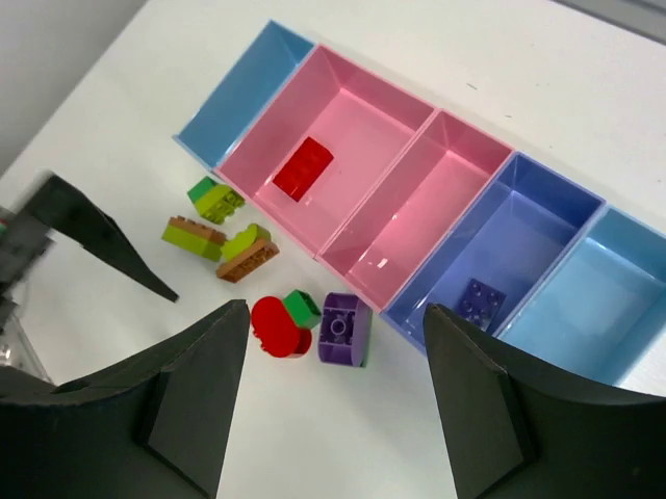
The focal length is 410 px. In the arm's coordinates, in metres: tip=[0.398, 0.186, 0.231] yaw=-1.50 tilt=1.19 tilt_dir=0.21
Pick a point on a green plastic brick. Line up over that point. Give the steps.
Green plastic brick: at (302, 307)
Where the gripper would land: (423, 356)
Gap right in the picture: about -0.105 m
Gap up in the picture: about 0.046 m
Picture right, in the arm's axes = (cos(yaw), sin(yaw)) = (cos(-1.50), sin(-1.50)) = (0.071, -0.997)
Picture up, in the arm's axes = (-sin(yaw), cos(yaw)) = (0.997, 0.071)
Move = gap right * picture right + gap up * picture up = -0.105 * (0.071, -0.997) + 0.046 * (0.997, 0.071) = (0.038, 0.108) m
Target = tip + move = (0.398, 0.186) + (0.038, 0.108) = (0.436, 0.294) m
Length of the move = sqrt(0.038^2 + 0.108^2) = 0.114 m
Lined up to begin with (within 0.02 m)? 0.114 >= 0.02, so no
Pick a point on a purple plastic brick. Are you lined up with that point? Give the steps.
Purple plastic brick: at (346, 317)
Where the gripper would land: (423, 356)
Gap right in the picture: about -0.057 m
Gap up in the picture: about 0.031 m
Picture right, in the arm's axes = (cos(yaw), sin(yaw)) = (cos(-1.50), sin(-1.50)) = (0.071, -0.997)
Picture up, in the arm's axes = (-sin(yaw), cos(yaw)) = (0.997, 0.071)
Move = gap right * picture right + gap up * picture up = -0.057 * (0.071, -0.997) + 0.031 * (0.997, 0.071) = (0.027, 0.059) m
Target = tip + move = (0.398, 0.186) + (0.027, 0.059) = (0.425, 0.245) m
Length of the move = sqrt(0.027^2 + 0.059^2) = 0.065 m
Lined up (within 0.02 m)? 0.065 >= 0.02, so no
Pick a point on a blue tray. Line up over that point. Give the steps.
Blue tray: at (278, 51)
Where the gripper would land: (423, 356)
Gap right in the picture: about -0.133 m
Gap up in the picture: about 0.337 m
Picture right, in the arm's axes = (cos(yaw), sin(yaw)) = (cos(-1.50), sin(-1.50)) = (0.071, -0.997)
Picture up, in the arm's axes = (-sin(yaw), cos(yaw)) = (0.997, 0.071)
Move = gap right * picture right + gap up * picture up = -0.133 * (0.071, -0.997) + 0.337 * (0.997, 0.071) = (0.327, 0.157) m
Target = tip + move = (0.398, 0.186) + (0.327, 0.157) = (0.725, 0.343) m
Length of the move = sqrt(0.327^2 + 0.157^2) = 0.363 m
Lined up to begin with (within 0.02 m)? 0.363 >= 0.02, so no
